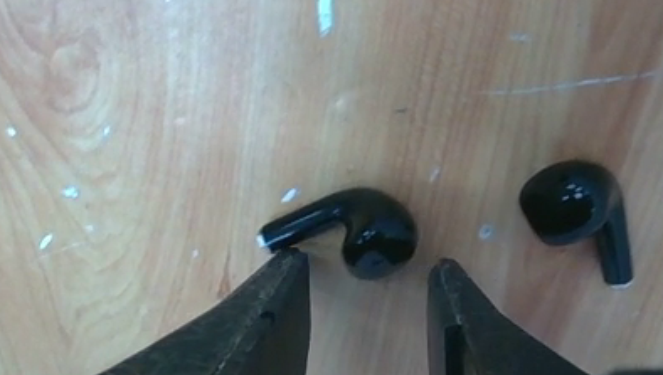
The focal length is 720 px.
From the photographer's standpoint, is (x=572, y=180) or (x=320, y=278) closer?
(x=572, y=180)

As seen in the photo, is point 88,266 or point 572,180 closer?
point 572,180

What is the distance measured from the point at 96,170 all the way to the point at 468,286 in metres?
0.079

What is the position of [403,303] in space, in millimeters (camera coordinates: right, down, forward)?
(16, 25, 154)

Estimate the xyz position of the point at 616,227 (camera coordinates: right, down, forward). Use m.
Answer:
(0.056, 0.008, 0.136)

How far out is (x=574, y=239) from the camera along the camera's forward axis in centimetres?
13.2

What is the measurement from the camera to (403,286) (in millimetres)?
153

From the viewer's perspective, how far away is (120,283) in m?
0.162

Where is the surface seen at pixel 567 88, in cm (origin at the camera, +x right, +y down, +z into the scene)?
(4.4, -1.8, 13.0)

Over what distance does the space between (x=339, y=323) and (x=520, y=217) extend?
0.152 ft

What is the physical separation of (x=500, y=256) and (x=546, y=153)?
2.4 cm

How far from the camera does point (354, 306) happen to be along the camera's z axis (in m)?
0.157

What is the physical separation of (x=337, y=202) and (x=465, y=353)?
0.192 feet

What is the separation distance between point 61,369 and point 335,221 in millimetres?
79

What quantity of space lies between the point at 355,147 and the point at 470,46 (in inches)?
1.15

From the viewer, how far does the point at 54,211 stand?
15.6 cm

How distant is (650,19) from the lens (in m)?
0.123

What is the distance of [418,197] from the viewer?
144 mm

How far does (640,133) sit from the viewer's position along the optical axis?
132 millimetres

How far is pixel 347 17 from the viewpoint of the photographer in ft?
0.427
